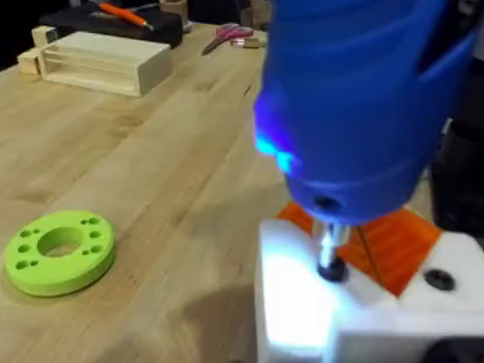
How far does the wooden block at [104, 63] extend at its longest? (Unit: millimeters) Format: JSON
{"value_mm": 210}
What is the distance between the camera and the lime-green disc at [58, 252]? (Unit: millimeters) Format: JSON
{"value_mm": 371}
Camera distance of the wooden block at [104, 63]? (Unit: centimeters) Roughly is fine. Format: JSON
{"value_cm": 65}
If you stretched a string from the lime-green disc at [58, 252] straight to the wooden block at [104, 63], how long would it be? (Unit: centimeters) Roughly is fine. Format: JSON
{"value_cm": 37}
